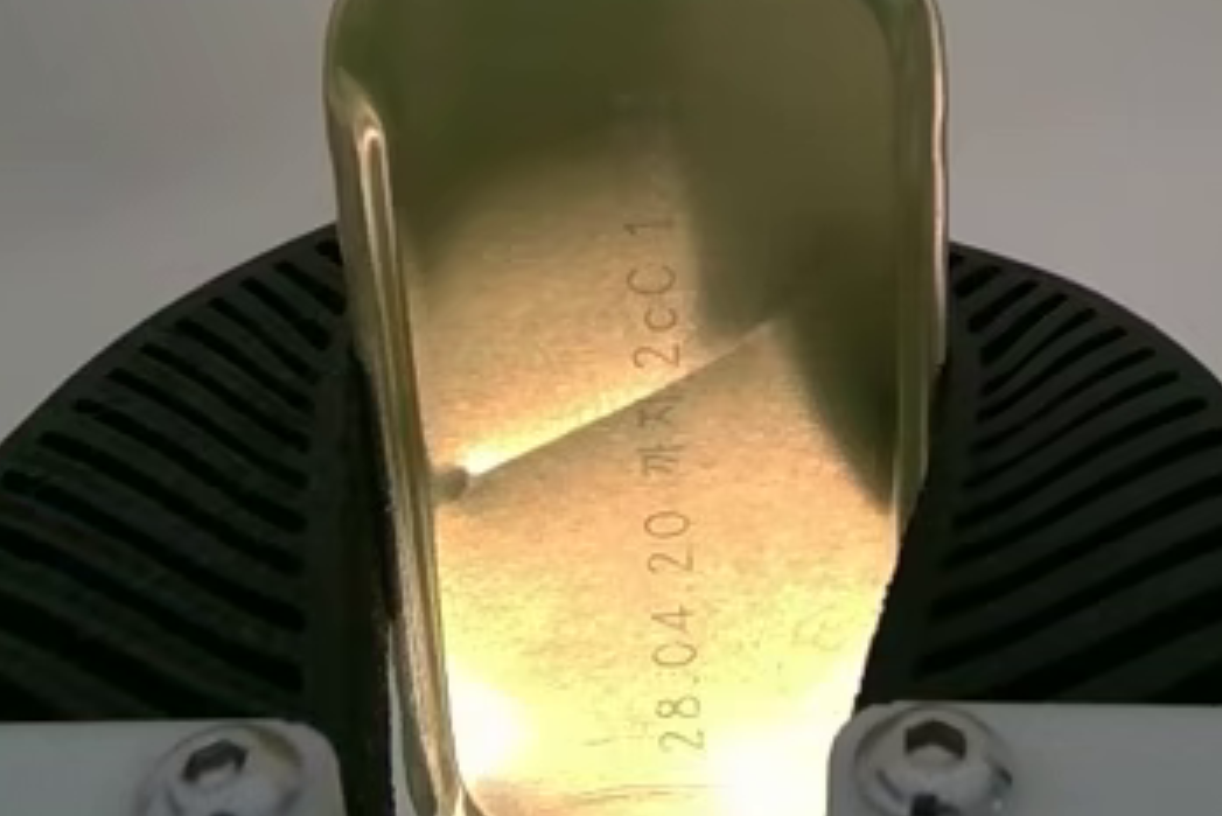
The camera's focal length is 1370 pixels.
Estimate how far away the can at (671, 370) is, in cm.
10.9
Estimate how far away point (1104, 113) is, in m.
0.294
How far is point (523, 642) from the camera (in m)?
0.116
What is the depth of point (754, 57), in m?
0.104
